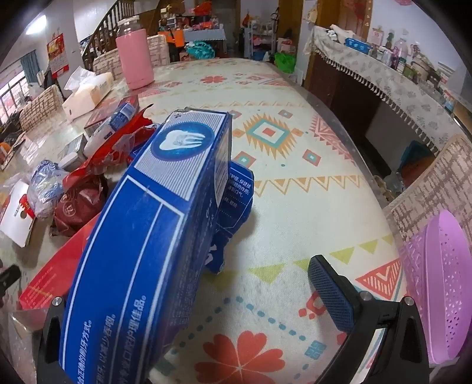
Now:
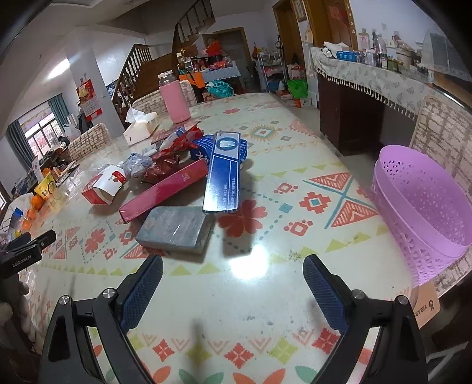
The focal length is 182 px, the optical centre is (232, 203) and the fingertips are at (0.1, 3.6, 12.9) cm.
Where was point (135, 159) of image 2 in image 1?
[41, 179]
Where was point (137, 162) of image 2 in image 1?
[40, 190]
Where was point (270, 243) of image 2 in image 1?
out of view
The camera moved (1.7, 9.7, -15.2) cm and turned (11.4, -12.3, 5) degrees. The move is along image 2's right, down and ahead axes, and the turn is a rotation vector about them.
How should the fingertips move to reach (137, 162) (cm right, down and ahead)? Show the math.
In image 1: (40, 190)
Lens distortion: too large to triangulate
Depth ≈ 28.4 cm
Right of the camera ≈ -17.0 cm
Down from the camera ≈ -7.3 cm
Offset = (right, down, depth) - fingertips = (-17.0, -7.3, 28.4) - (0.1, 3.6, 12.9) = (-17.1, -10.9, 15.5) cm
Would the fingertips close on that exact spot? no
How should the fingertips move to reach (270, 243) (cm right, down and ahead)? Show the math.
In image 1: out of view, so can't triangulate
Depth ≈ 17.1 cm
Right of the camera = (x - centre x) × depth / focal length = (270 - 232) × 17.1 / 182 = 3.6 cm
Down from the camera = (y - centre y) × depth / focal length = (243 - 203) × 17.1 / 182 = 3.8 cm
Offset = (right, down, depth) - fingertips = (3.6, 3.8, 17.1) - (0.1, 3.6, 12.9) = (3.5, 0.2, 4.2) cm
Would the fingertips close on that exact spot? no
